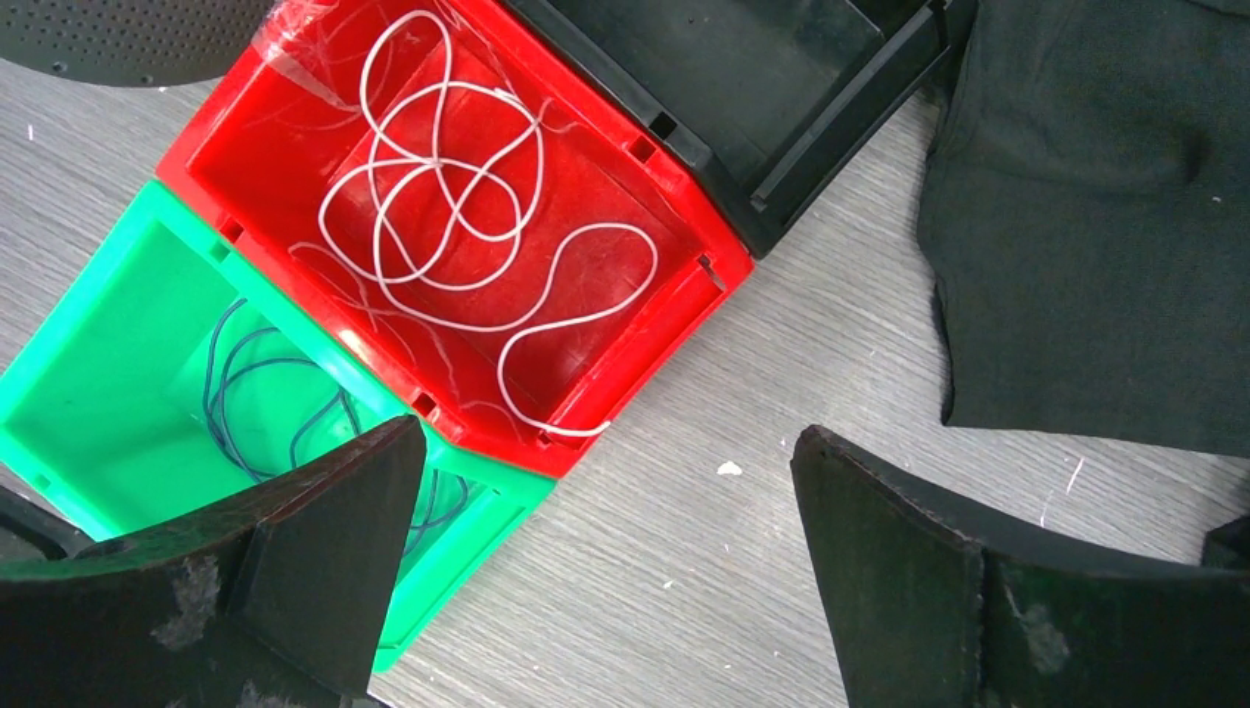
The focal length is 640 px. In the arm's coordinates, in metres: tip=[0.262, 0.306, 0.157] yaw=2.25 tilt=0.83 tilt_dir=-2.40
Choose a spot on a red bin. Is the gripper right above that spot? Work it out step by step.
Red bin: pixel (664, 332)
Spot straight below the gripper: (629, 393)
Offset right in the image ~ 0.014 m
Offset up in the image ~ 0.024 m
Image right, in the arm's axes = (cos(yaw), sin(yaw)) = (cos(2.25), sin(2.25)) = (-0.628, 0.778)
Image up, in the arm's axes = (-sin(yaw), cos(yaw)) = (-0.778, -0.628)
Move = offset right * image right + offset up * image up = 0.014 * (-0.628, 0.778) + 0.024 * (-0.778, -0.628) = (-0.027, -0.004) m
Goal = tip + move = (0.262, 0.306) + (-0.027, -0.004) = (0.235, 0.302) m
Distance to move = sqrt((-0.027)**2 + (-0.004)**2) = 0.027 m
Lined up (within 0.02 m)? 0.027 >= 0.02, so no
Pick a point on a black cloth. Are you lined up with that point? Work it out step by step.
Black cloth: pixel (1091, 221)
Spot straight below the gripper: (629, 393)
Offset right in the image ~ 0.190 m
Offset up in the image ~ 0.069 m
Image right, in the arm's axes = (cos(yaw), sin(yaw)) = (cos(2.25), sin(2.25)) = (-0.628, 0.778)
Image up, in the arm's axes = (-sin(yaw), cos(yaw)) = (-0.778, -0.628)
Move = offset right * image right + offset up * image up = 0.190 * (-0.628, 0.778) + 0.069 * (-0.778, -0.628) = (-0.173, 0.104) m
Goal = tip + move = (0.262, 0.306) + (-0.173, 0.104) = (0.089, 0.410) m
Distance to move = sqrt((-0.173)**2 + 0.104**2) = 0.202 m
Lined up (within 0.02 m)? 0.202 >= 0.02, so no
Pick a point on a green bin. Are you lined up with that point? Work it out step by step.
Green bin: pixel (89, 339)
Spot straight below the gripper: (629, 393)
Offset right in the image ~ -0.201 m
Offset up in the image ~ 0.022 m
Image right, in the arm's axes = (cos(yaw), sin(yaw)) = (cos(2.25), sin(2.25)) = (-0.628, 0.778)
Image up, in the arm's axes = (-sin(yaw), cos(yaw)) = (-0.778, -0.628)
Move = offset right * image right + offset up * image up = -0.201 * (-0.628, 0.778) + 0.022 * (-0.778, -0.628) = (0.109, -0.170) m
Goal = tip + move = (0.262, 0.306) + (0.109, -0.170) = (0.371, 0.136) m
Distance to move = sqrt(0.109**2 + (-0.170)**2) = 0.202 m
Lined up (within 0.02 m)? 0.202 >= 0.02, so no
